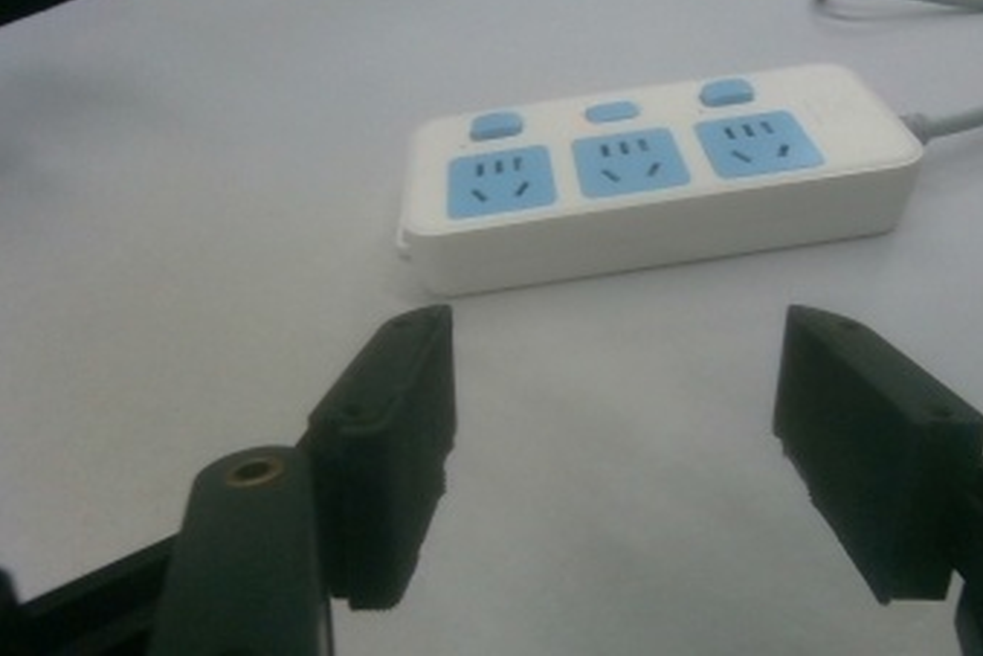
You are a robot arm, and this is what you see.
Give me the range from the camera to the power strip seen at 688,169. 19.9cm
